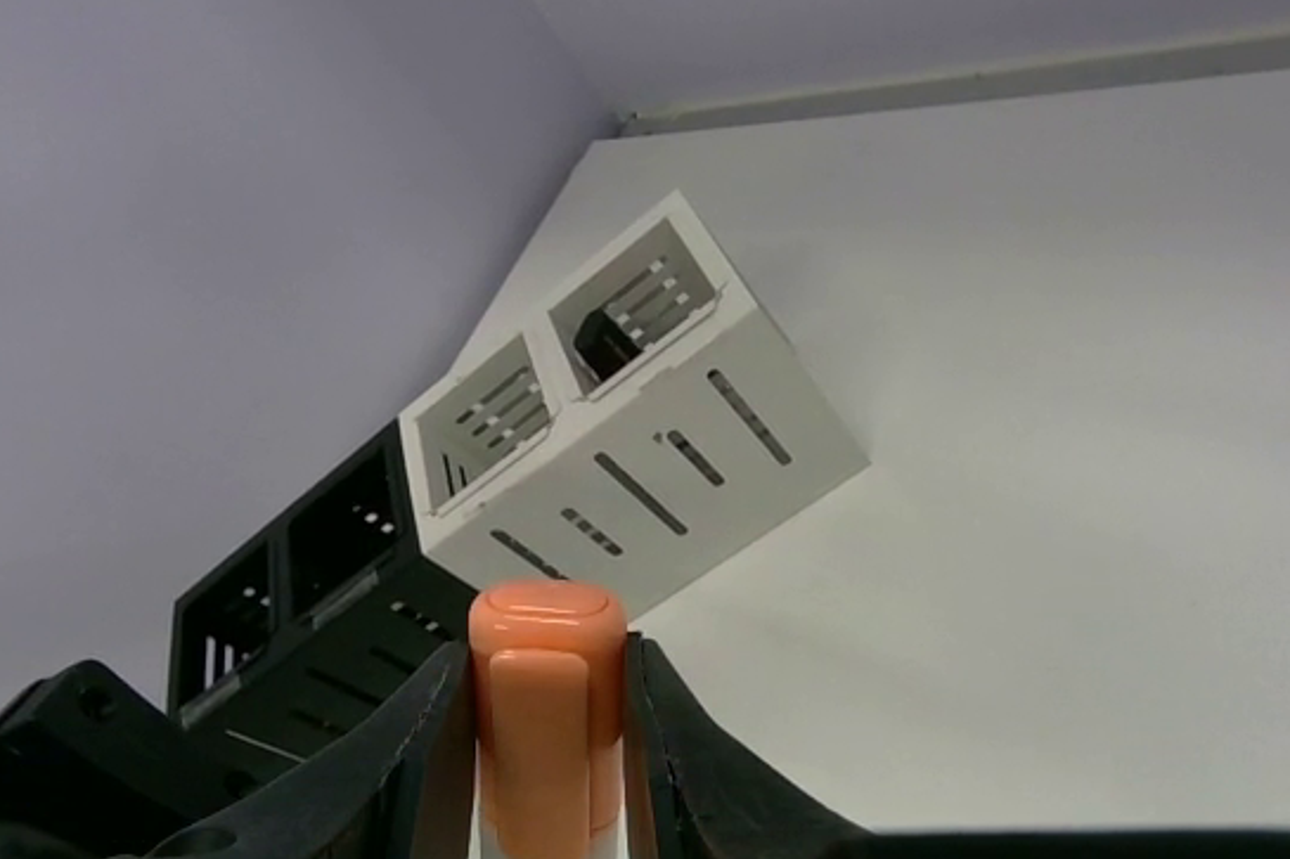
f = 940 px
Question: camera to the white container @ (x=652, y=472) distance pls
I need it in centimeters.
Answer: Looks like 43.3cm.

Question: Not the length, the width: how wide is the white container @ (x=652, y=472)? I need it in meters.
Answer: About 0.185m across.

